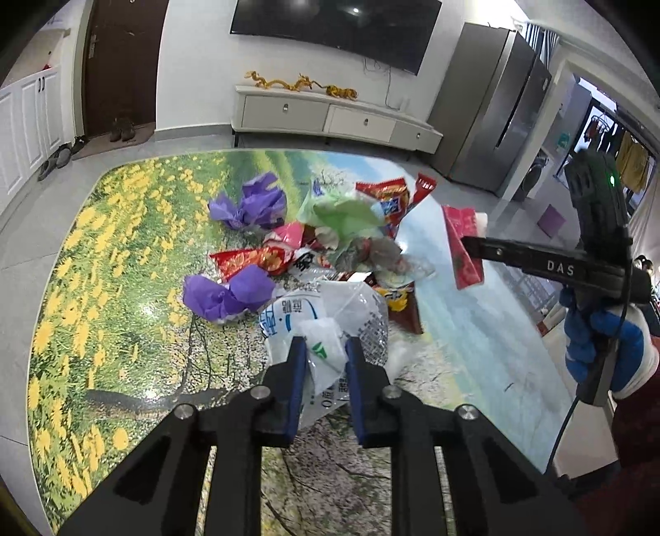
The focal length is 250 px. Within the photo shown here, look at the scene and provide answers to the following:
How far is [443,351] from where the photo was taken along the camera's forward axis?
21.1 centimetres

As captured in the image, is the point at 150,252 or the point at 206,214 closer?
the point at 150,252

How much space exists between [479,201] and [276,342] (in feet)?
8.23

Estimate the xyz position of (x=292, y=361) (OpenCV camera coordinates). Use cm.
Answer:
(-1.4, 3.3, 9.7)

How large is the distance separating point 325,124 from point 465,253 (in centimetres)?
178.7

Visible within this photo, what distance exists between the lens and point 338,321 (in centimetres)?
12.5

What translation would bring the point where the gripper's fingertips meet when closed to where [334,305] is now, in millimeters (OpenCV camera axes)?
(4, -21, -1)

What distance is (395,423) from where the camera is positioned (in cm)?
6.6

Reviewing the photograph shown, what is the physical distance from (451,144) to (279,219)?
94.30 inches

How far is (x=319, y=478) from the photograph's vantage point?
0.405 ft

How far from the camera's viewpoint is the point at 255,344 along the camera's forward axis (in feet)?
0.58

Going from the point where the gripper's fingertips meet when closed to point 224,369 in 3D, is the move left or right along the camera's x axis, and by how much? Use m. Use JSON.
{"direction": "left", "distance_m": 0.071}

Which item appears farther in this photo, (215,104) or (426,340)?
(215,104)

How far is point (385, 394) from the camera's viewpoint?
0.07 meters

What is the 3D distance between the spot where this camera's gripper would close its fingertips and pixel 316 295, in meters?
0.03

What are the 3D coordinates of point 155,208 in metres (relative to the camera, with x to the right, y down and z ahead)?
(-0.206, -0.084, 0.246)

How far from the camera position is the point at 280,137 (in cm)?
169.4

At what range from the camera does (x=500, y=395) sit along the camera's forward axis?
0.617 feet

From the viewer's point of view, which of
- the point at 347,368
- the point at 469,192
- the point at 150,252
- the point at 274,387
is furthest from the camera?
the point at 469,192

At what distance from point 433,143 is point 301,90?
1330mm

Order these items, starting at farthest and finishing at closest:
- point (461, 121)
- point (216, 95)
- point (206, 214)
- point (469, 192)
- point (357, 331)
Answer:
1. point (469, 192)
2. point (461, 121)
3. point (216, 95)
4. point (206, 214)
5. point (357, 331)

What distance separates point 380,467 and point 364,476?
1.4 cm

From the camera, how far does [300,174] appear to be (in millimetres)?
364

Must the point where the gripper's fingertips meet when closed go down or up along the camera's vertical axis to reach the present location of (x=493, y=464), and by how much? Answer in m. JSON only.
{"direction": "down", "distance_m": 0.018}

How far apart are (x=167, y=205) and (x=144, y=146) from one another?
1.78 meters

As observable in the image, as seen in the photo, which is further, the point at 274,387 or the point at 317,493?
the point at 317,493

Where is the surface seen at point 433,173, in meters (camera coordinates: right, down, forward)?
(1.000, -0.972, 2.076)
